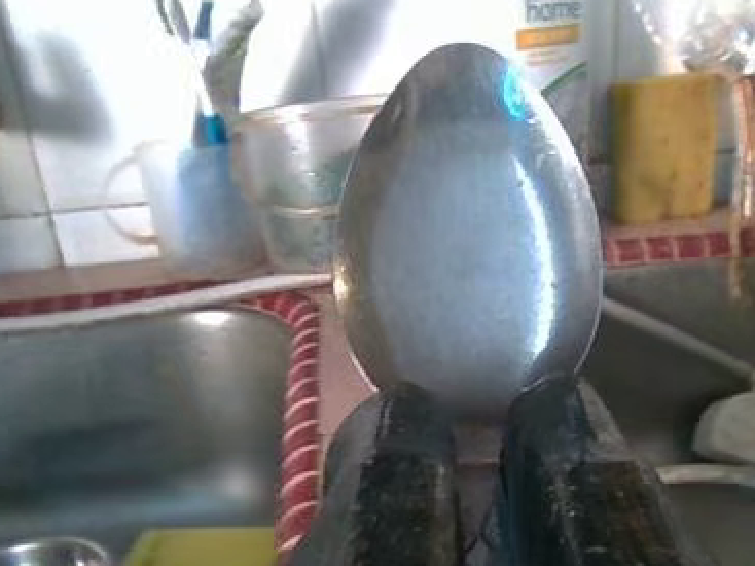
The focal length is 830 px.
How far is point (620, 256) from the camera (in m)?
0.502
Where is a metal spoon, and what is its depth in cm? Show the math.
Position in the image: (470, 231)
Opposite edges: (465, 410), (478, 46)
Size in pixels = √((478 - 465)² + (410 - 46)²) = 364 px
Real size ≈ 5.2 cm
Depth = focal length × real size / size in pixels = 830 × 5.2 / 364 = 11.9 cm
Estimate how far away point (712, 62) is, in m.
0.475
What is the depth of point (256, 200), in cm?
45.8
